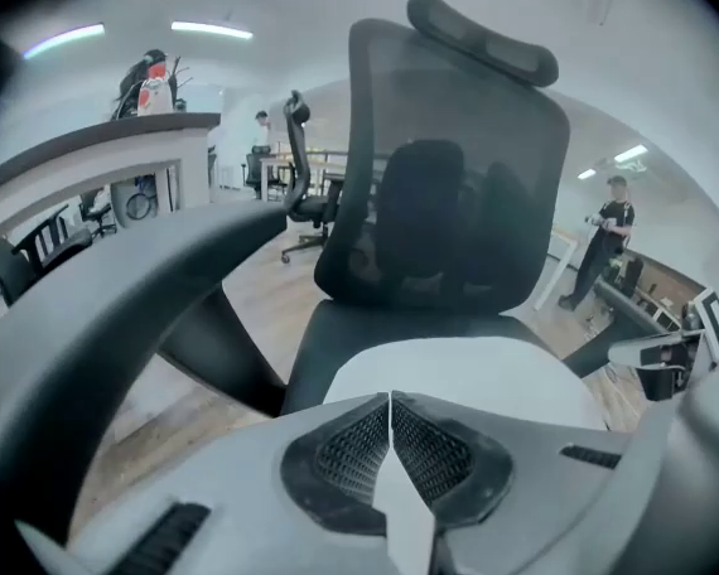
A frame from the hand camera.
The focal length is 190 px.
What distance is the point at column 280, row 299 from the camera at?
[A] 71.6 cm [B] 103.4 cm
B
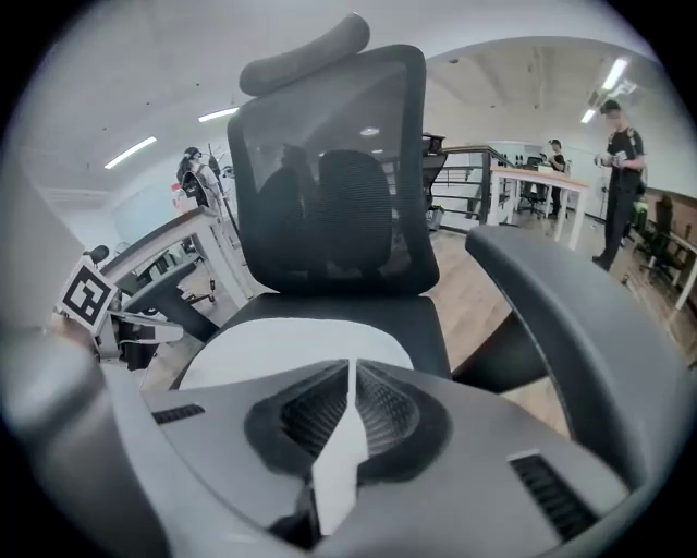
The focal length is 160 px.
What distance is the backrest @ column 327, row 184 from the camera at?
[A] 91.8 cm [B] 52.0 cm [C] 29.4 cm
C
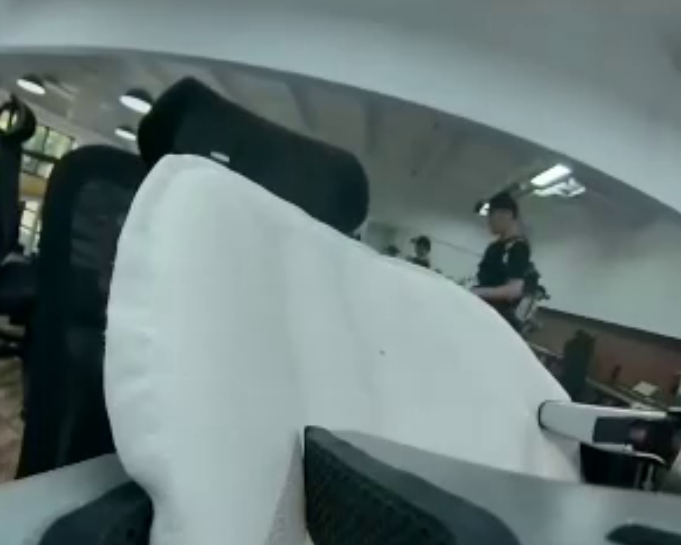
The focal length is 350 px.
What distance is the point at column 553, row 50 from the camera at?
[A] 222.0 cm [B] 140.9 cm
A
